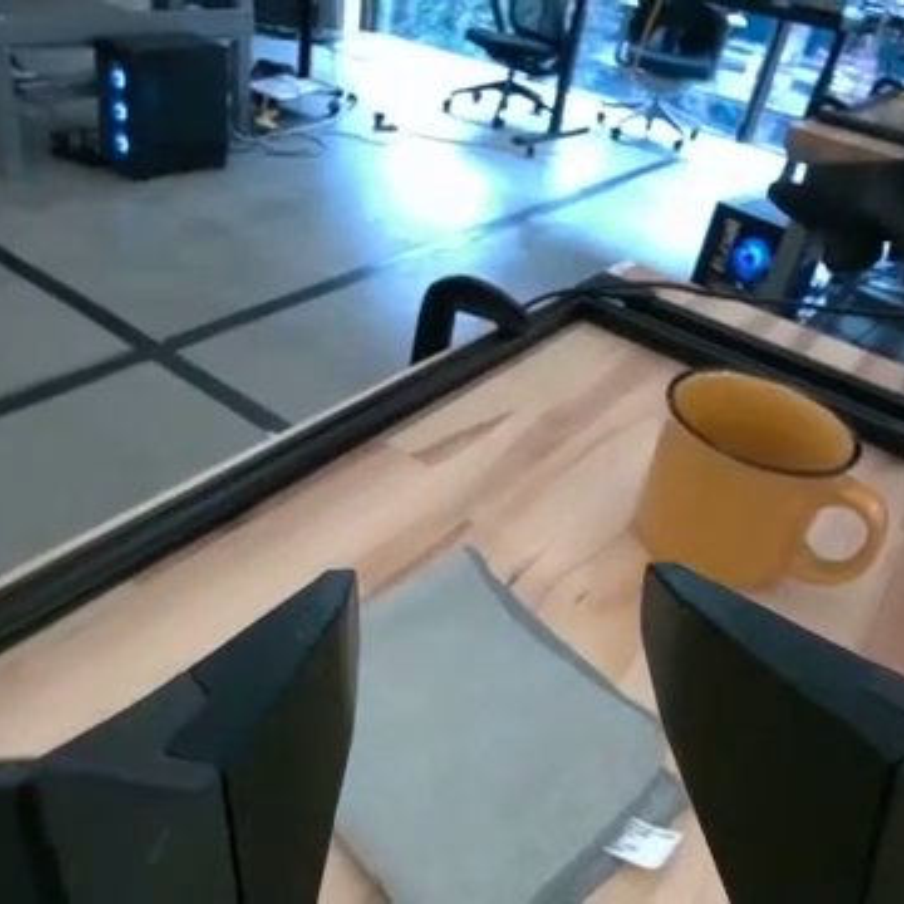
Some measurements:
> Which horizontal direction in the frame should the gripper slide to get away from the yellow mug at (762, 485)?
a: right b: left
b
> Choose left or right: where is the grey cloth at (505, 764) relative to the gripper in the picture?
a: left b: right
b
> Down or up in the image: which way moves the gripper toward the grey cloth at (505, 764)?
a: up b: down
b
